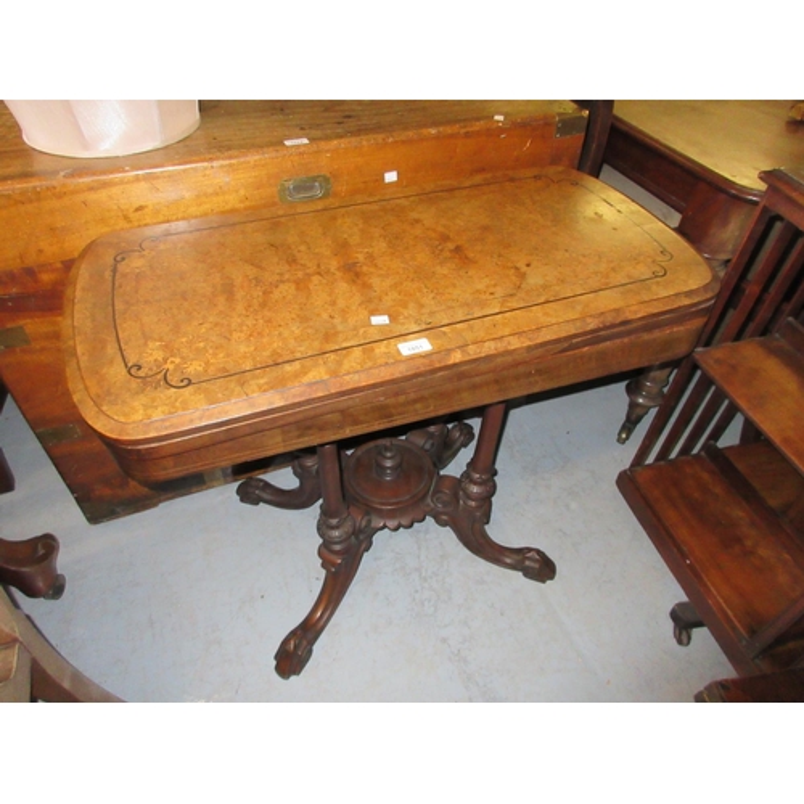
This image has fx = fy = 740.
Q: Say which is nearer to the lens: the fold-over table top at (354, 298) or the brass handle at (304, 188).
A) the fold-over table top
B) the brass handle
A: A)
Q: how wide is the claw foot at (293, 655), more than 10 cm?
A) Yes
B) No
A: B)
Q: How big is the fold-over table top at (354, 298) along its longest side?
A) 86 cm
B) 187 cm
C) 40 cm
D) 406 cm
A: A)
Q: How much distance separates the camera from the claw foot at (293, 655)?
A) 129 cm
B) 64 cm
A: A)
Q: Please tell me how long the brass handle at (304, 188) is.
A) 5 cm
B) 9 cm
A: B)
